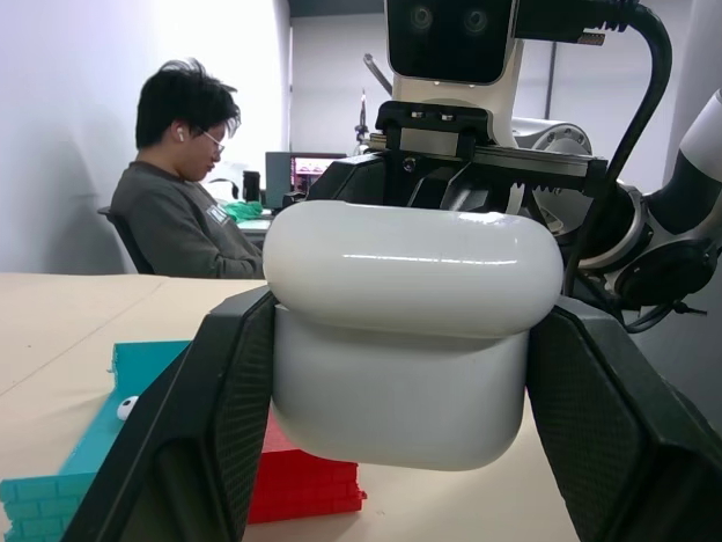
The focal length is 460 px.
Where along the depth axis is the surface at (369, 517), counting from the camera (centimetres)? 23.3 cm, roughly.
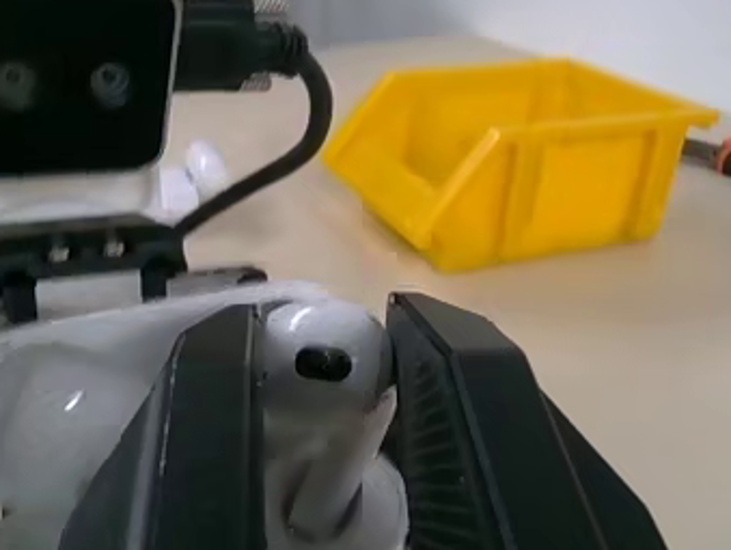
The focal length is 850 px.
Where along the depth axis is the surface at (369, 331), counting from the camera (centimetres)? 9.8 cm, roughly.
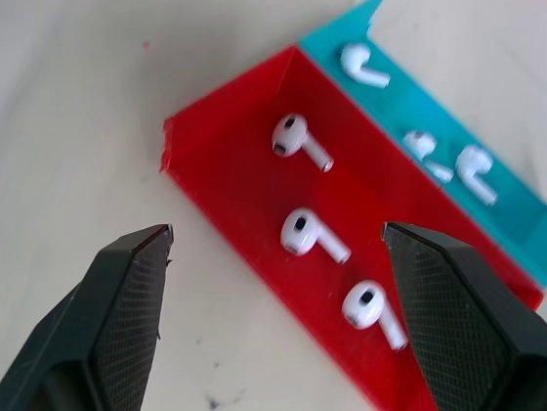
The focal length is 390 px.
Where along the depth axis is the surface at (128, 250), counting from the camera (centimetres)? 7.7 cm, roughly.
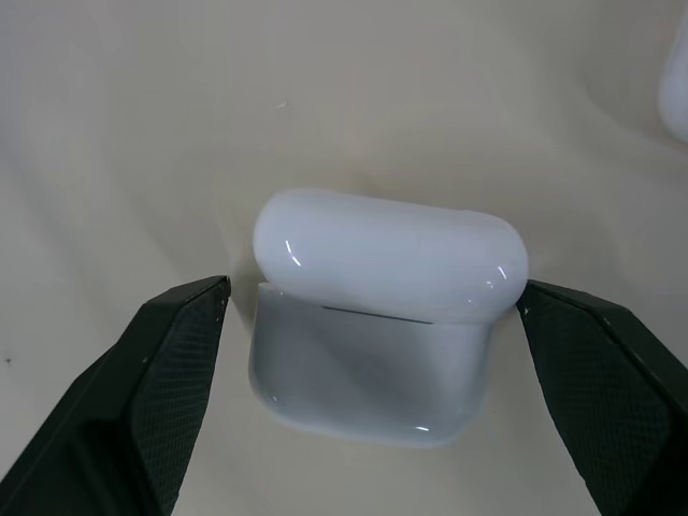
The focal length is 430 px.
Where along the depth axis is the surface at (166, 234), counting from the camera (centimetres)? 11.5 cm, roughly.
